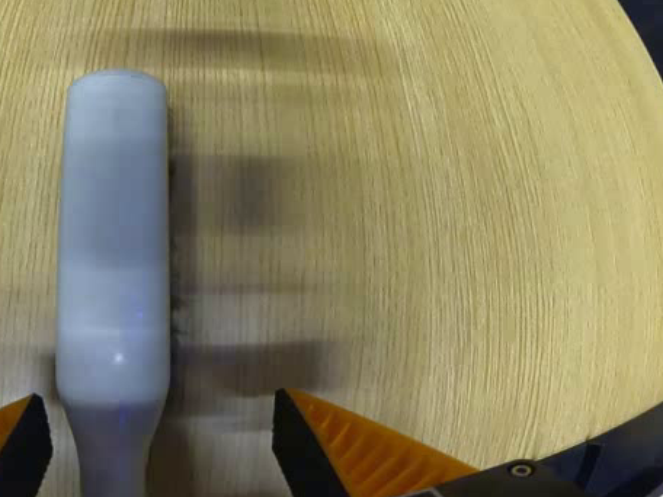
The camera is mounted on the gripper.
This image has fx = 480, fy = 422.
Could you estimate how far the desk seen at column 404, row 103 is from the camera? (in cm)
Around 21.4 centimeters.

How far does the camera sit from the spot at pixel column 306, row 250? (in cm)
18.2 centimeters.

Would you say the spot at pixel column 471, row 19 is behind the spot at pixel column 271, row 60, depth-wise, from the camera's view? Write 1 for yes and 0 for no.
1

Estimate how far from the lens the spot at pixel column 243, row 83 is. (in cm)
Roughly 18.7 centimeters from the viewpoint.

